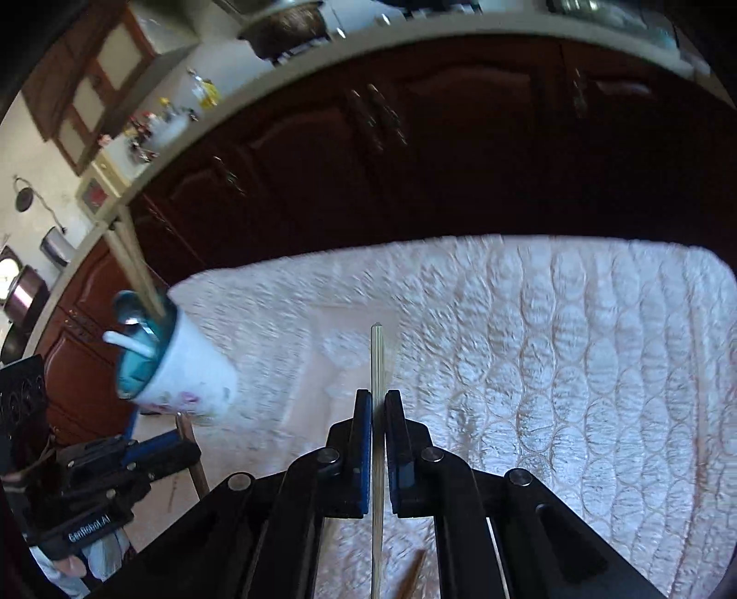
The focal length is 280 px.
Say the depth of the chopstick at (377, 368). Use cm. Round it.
13 centimeters
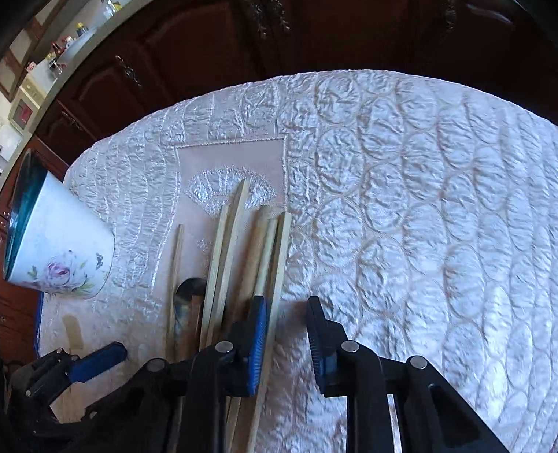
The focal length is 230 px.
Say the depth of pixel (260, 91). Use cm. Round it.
15 centimeters
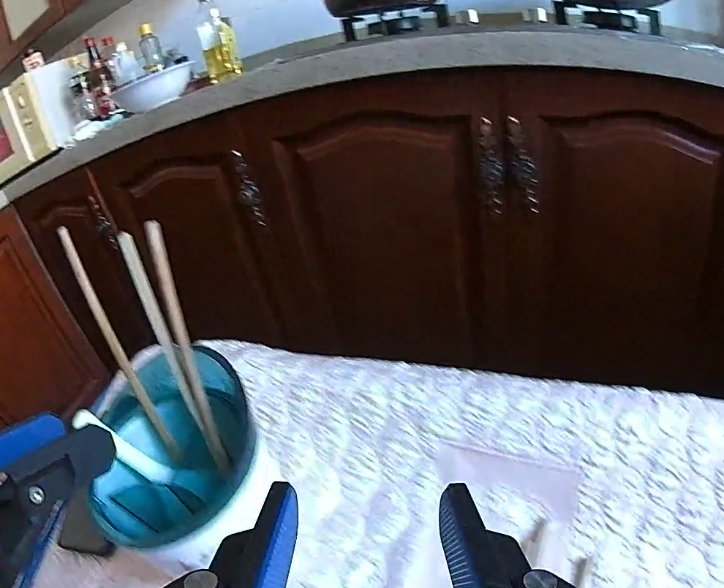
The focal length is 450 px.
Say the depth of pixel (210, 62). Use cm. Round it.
96 centimeters
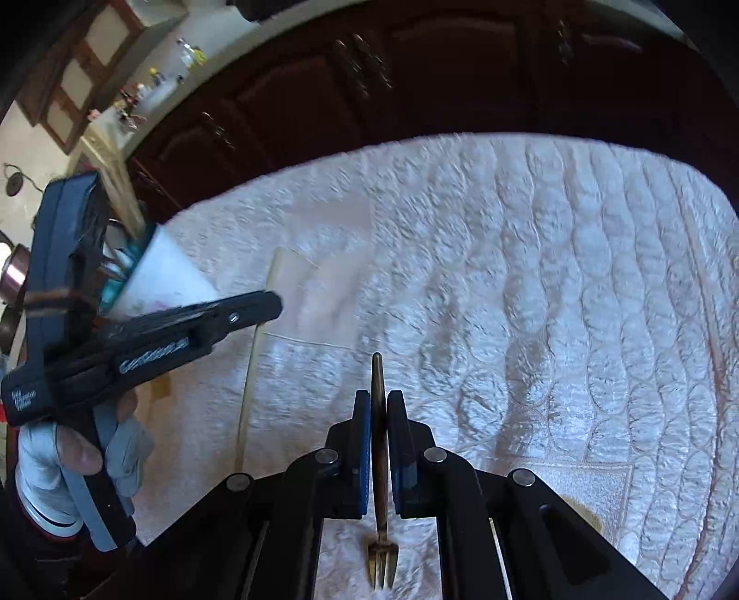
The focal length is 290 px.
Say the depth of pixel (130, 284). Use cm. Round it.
18 centimeters
